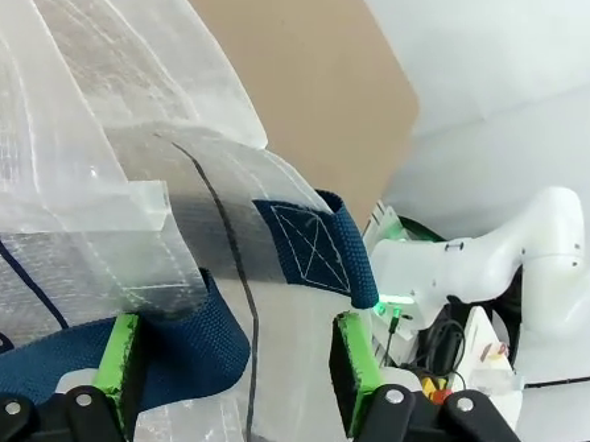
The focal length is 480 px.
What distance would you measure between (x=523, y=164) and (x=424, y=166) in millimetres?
255

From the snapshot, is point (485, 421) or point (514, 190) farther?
point (514, 190)

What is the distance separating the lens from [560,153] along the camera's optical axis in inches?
39.13

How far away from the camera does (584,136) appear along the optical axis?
3.064 feet

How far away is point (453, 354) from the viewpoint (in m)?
0.810

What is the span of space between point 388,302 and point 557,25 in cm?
62.7

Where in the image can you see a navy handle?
(215,348)

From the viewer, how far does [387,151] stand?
0.727m

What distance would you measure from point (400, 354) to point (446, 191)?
55.9 cm

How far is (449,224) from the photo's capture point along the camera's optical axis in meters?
1.299

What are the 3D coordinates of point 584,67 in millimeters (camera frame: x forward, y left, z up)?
(827, -601, 299)

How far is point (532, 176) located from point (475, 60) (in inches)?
13.13

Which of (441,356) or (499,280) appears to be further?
(441,356)

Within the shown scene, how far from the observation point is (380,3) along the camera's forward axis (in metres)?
0.928

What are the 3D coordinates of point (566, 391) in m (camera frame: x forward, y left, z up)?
(1.391, -0.935, -0.588)

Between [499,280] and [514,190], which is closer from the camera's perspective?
[499,280]

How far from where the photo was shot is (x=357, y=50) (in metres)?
0.690

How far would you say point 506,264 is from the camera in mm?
615
